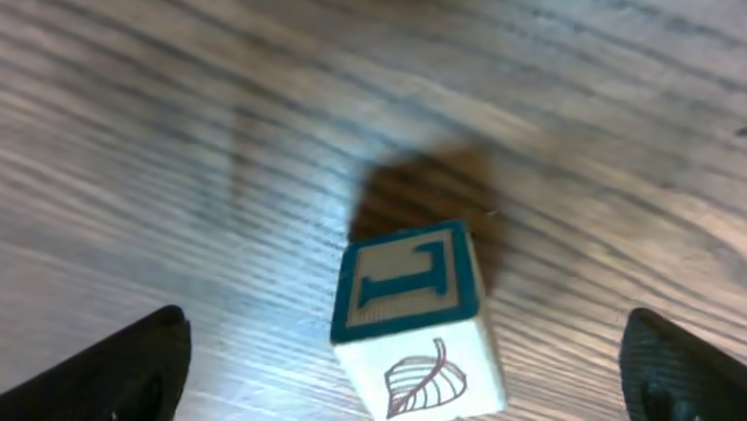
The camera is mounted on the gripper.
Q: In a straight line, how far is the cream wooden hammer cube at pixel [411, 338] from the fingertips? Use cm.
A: 1.2 cm away.
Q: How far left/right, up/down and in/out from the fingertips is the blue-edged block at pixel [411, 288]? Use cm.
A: 0.4 cm to the right, 1.1 cm up and 0.1 cm forward from the fingertips.
